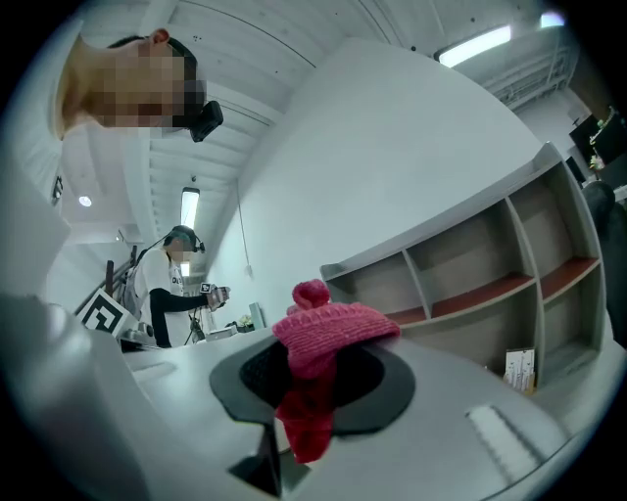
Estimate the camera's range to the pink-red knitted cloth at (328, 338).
6.7 centimetres
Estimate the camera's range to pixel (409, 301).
46.5 centimetres
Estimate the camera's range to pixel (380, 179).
54.0 centimetres
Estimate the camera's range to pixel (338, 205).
68.6 centimetres
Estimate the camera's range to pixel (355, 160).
61.6 centimetres
